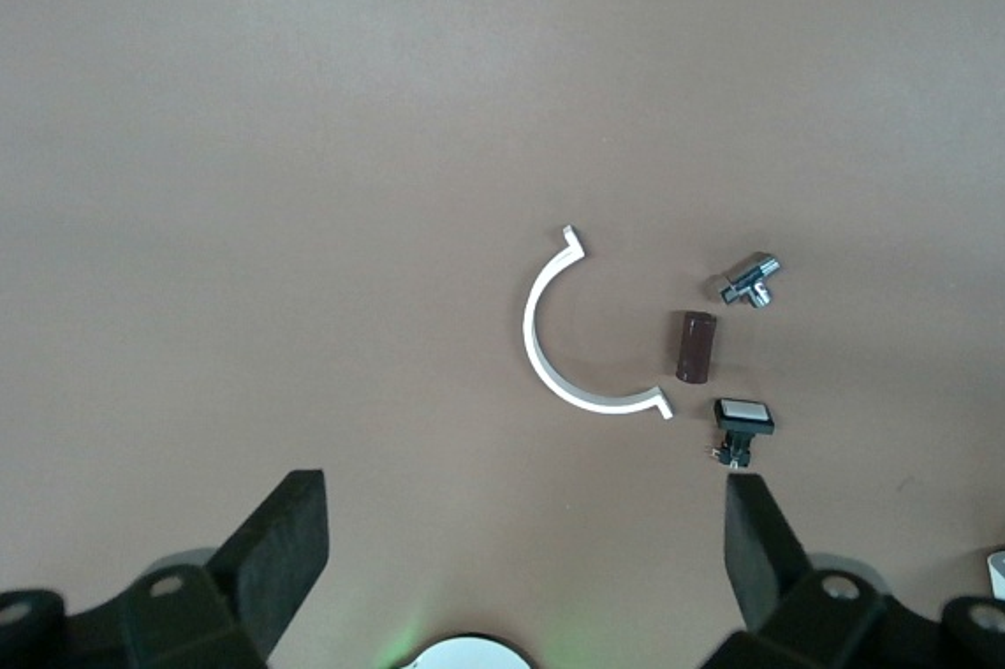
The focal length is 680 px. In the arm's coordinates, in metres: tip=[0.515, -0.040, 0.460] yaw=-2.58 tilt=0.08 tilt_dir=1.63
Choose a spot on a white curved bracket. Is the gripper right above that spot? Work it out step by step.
White curved bracket: pixel (572, 254)
Where the gripper would land: (576, 245)
Offset right in the image ≈ -0.003 m
Offset up in the image ≈ -0.009 m
Image right, in the arm's axes = (cos(yaw), sin(yaw)) = (cos(-2.58), sin(-2.58)) = (-0.846, -0.533)
Image up, in the arm's axes = (-sin(yaw), cos(yaw)) = (0.533, -0.846)
Move = offset right · image right + offset up · image up = -0.003 · (-0.846, -0.533) + (-0.009) · (0.533, -0.846) = (-0.002, 0.009) m
Target = tip + move = (0.515, -0.040) + (-0.002, 0.009) = (0.513, -0.031) m
Length of the move = √((-0.002)² + 0.009²) = 0.009 m
Lined up (within 0.02 m)? 0.009 < 0.02, so yes
